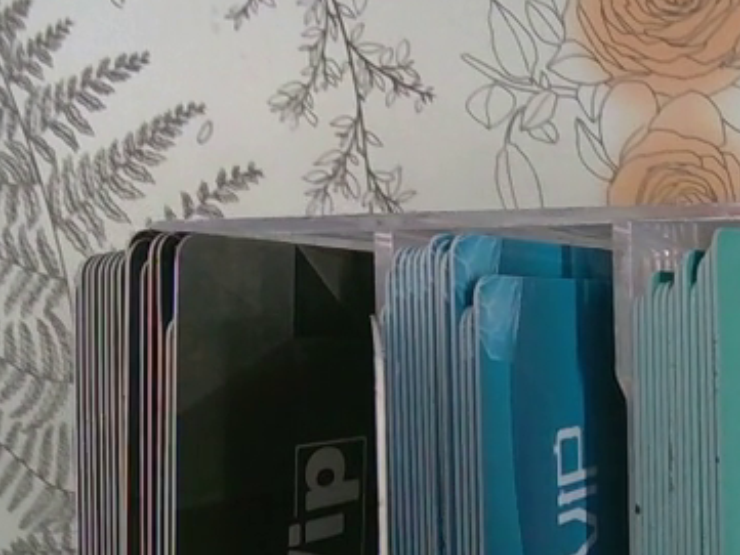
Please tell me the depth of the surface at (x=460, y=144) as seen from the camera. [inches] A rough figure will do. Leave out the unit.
7
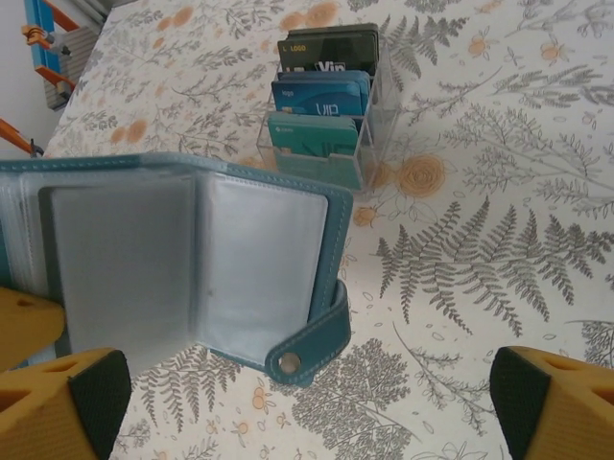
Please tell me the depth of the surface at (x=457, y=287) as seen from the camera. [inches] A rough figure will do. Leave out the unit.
11
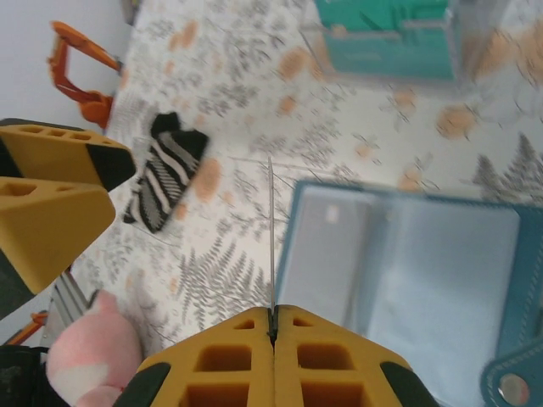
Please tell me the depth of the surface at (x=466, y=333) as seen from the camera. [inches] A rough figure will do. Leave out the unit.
7
